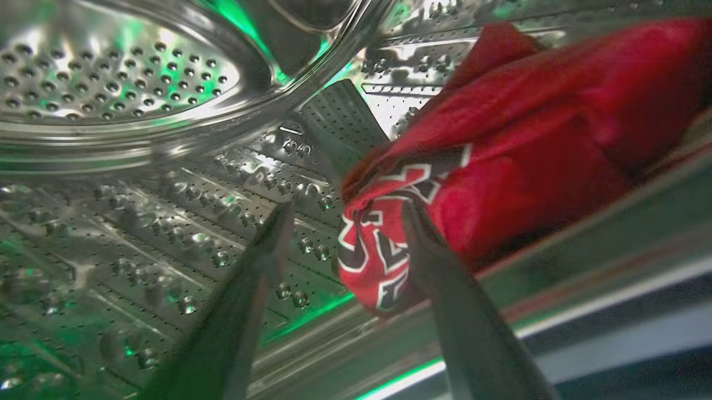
The camera sees the surface at 336,20 at a depth of 29.8 cm.
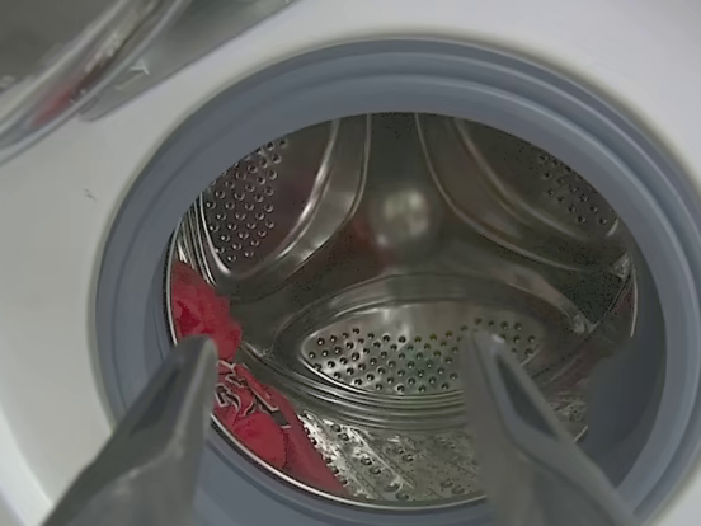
The camera sees the surface at 73,109 at a depth of 31.1 cm.
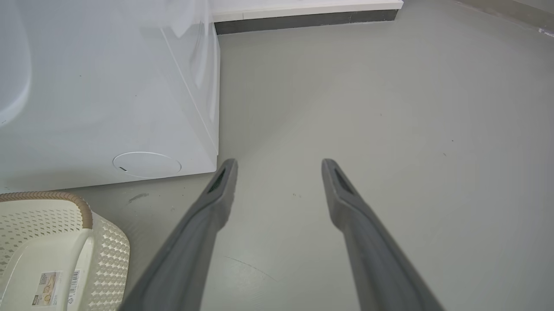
The camera sees the surface at 143,243 at a depth of 41.1 cm.
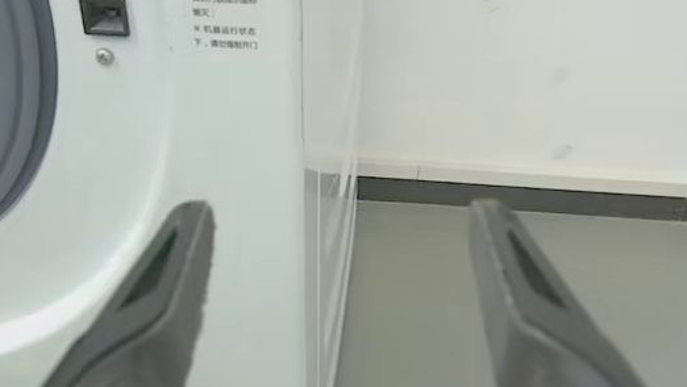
The camera sees the surface at 145,51 at a depth of 32.1 cm.
